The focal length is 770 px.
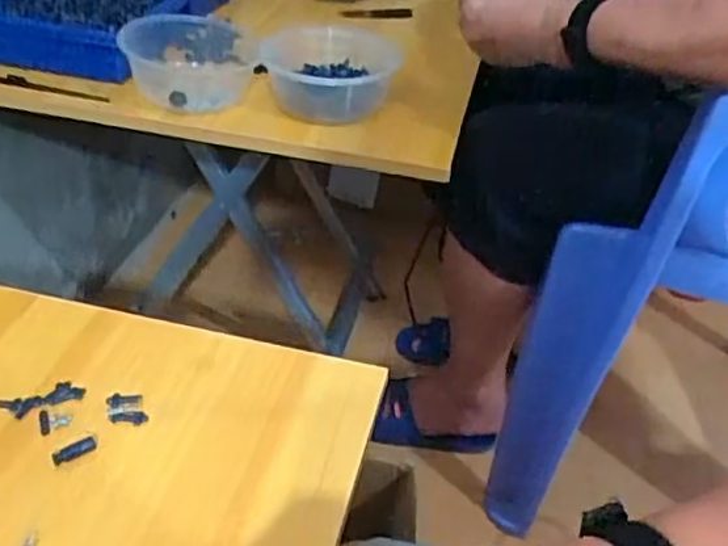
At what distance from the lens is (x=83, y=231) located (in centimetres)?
117.5

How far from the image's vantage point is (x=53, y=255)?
1140 millimetres

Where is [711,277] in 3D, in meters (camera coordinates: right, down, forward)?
(0.341, 0.005, 0.756)

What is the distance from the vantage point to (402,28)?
93.6cm

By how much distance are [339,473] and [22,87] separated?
53.5cm

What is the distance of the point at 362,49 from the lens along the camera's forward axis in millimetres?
798

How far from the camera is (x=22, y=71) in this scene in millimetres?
768

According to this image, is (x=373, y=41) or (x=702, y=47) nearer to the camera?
(x=702, y=47)

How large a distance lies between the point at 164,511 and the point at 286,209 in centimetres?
85.6

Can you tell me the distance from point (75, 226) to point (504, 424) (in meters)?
0.691

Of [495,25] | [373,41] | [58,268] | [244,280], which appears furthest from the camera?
[244,280]

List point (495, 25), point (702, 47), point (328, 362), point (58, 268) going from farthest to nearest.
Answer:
1. point (58, 268)
2. point (495, 25)
3. point (702, 47)
4. point (328, 362)

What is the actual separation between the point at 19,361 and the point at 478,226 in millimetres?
555

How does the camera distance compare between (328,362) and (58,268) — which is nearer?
(328,362)

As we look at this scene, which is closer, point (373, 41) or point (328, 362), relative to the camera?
point (328, 362)

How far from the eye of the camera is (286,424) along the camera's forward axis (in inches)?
18.05

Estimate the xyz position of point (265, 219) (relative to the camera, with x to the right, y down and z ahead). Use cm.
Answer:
(-15.7, -8.5, 123.2)

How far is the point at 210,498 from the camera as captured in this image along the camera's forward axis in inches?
16.33

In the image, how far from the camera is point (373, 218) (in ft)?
4.175

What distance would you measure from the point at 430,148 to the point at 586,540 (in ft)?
1.673

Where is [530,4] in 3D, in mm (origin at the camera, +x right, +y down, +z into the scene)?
(138, -222, 637)

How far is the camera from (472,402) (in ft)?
3.392
